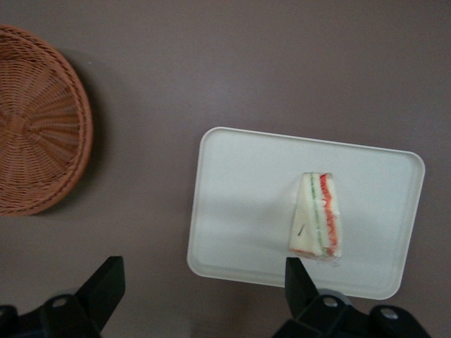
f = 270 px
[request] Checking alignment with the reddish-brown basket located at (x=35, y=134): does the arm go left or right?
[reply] The answer is left.
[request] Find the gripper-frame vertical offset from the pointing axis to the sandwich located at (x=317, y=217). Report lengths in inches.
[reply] The gripper should go 2.4in down.
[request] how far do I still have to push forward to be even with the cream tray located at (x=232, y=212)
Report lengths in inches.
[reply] Roughly 12.1in.
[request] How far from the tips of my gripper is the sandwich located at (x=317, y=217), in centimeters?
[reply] approx 30.6cm
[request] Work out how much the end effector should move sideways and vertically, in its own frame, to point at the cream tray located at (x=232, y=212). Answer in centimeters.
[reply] You'd move 2.3cm to the right and 6.9cm down.
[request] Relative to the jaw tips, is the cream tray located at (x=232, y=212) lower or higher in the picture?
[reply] The cream tray located at (x=232, y=212) is higher in the picture.
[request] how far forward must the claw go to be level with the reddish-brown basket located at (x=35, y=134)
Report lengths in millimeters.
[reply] About 315mm along the axis.
